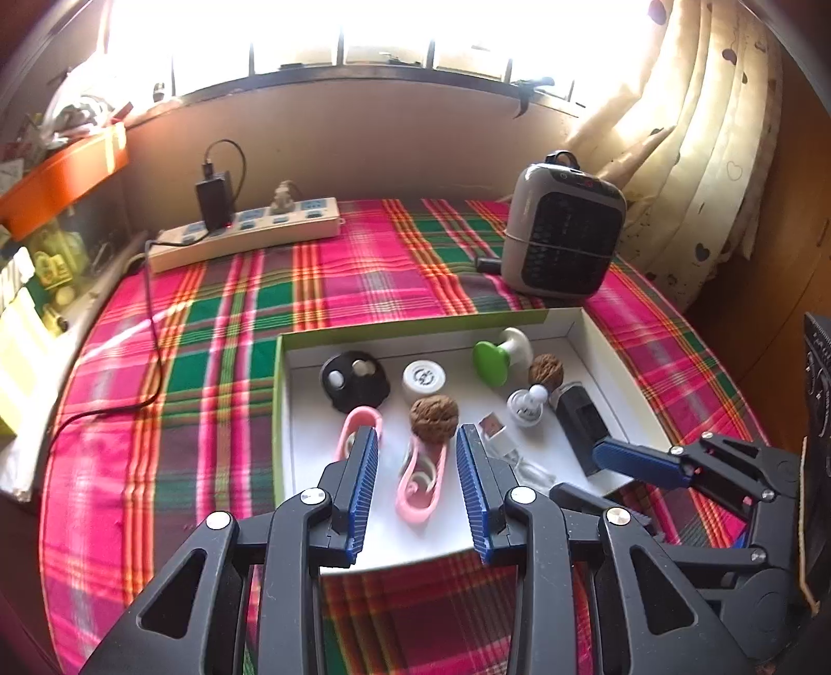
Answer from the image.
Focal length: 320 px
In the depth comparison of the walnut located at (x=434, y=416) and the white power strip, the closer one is the walnut.
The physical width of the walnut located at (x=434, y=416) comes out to 0.028 m.
